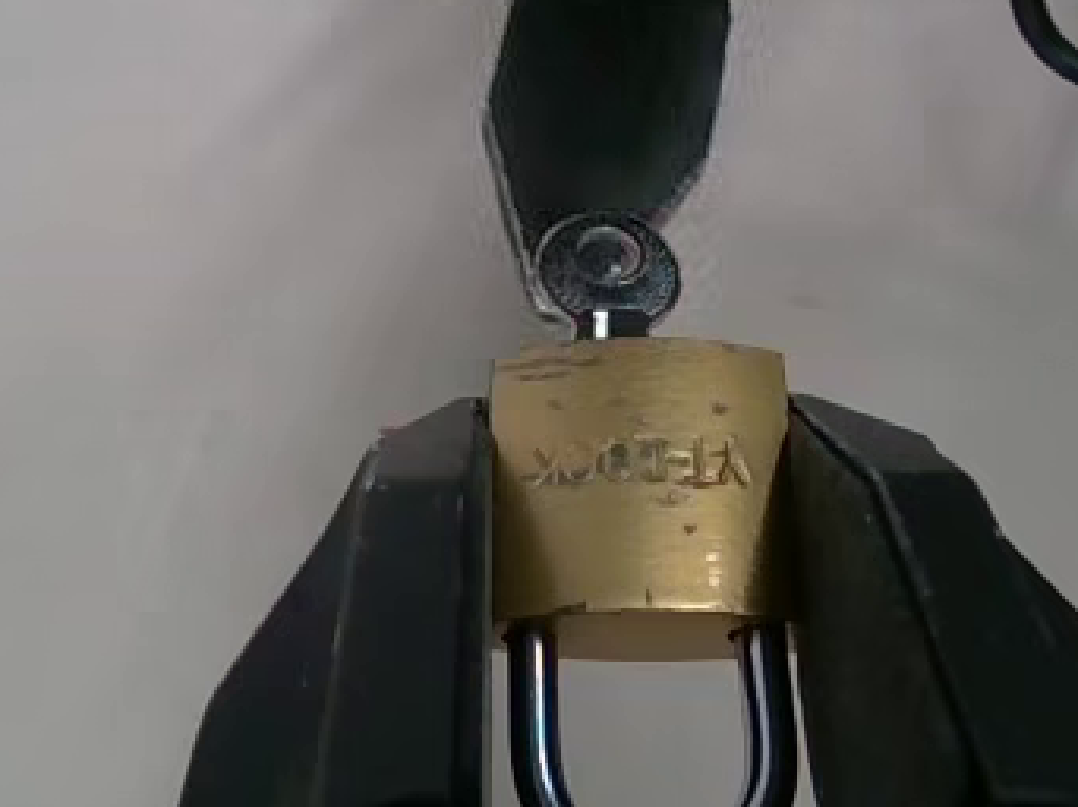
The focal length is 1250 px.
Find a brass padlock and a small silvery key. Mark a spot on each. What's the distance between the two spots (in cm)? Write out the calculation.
Brass padlock: at (641, 502), depth ≈ 8.7 cm
Small silvery key: at (609, 269), depth ≈ 10.6 cm
Difference across the image ≈ 1.8 cm
Depth difference = 10.6 - 8.7 = 1.9 cm
Total distance = √(difference across the image² + depth difference²) = √(1.8² + 1.9²) = 2.6 cm
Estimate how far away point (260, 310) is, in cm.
22.1
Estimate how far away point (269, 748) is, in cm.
6.4
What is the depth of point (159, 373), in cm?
21.2
